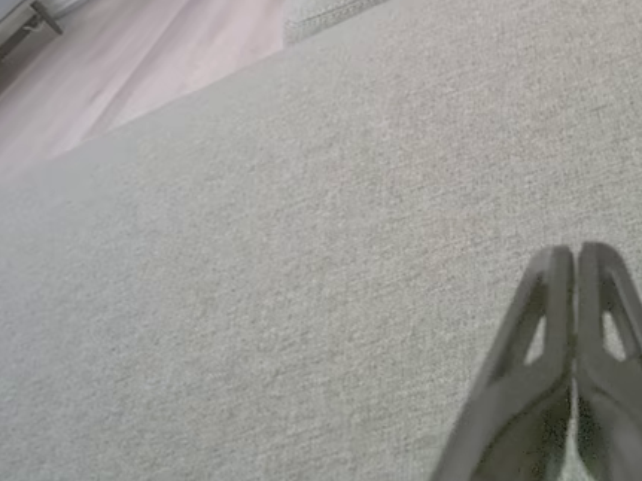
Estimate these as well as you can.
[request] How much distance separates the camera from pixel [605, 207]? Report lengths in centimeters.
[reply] Pixel [605, 207] has a depth from the camera of 18.3 cm.
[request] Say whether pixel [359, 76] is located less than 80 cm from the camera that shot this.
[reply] yes
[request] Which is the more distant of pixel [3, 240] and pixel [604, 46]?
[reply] Of pixel [3, 240] and pixel [604, 46], the more remote from the camera is pixel [3, 240].
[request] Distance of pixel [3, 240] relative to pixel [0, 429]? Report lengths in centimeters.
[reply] The 3D distance between pixel [0, 429] and pixel [3, 240] comes to 16.7 cm.
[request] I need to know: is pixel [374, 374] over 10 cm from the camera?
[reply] yes
